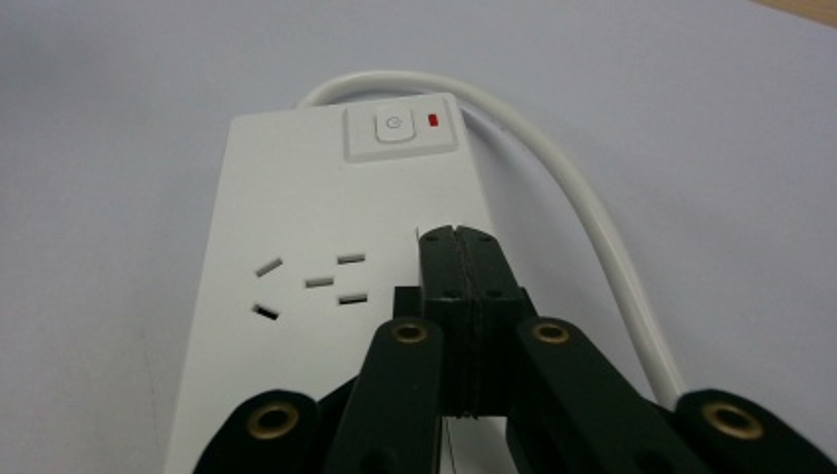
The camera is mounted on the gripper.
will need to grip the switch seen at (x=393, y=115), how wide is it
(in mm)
13
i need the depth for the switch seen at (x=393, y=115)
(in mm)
150
